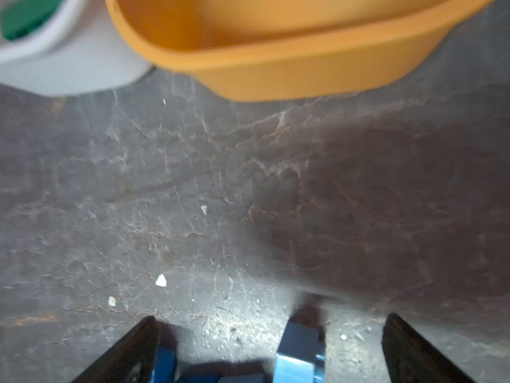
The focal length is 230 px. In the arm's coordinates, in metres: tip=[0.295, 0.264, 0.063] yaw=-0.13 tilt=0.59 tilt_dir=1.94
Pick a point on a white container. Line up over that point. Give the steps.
White container: pixel (75, 57)
Going straight down, the gripper lands at: (290, 289)
Offset right in the image ~ -0.108 m
Offset up in the image ~ 0.124 m
Image right, in the arm's axes = (cos(yaw), sin(yaw)) = (cos(-0.13), sin(-0.13)) = (0.992, -0.130)
Image up, in the arm's axes = (-sin(yaw), cos(yaw)) = (0.130, 0.992)
Move = offset right * image right + offset up * image up = -0.108 * (0.992, -0.130) + 0.124 * (0.130, 0.992) = (-0.091, 0.137) m
New position = tip + move = (0.295, 0.264) + (-0.091, 0.137) = (0.204, 0.401) m
Length of the move = sqrt((-0.091)**2 + 0.137**2) = 0.164 m
Lined up before the move (within 0.02 m)? 0.164 >= 0.02, so no
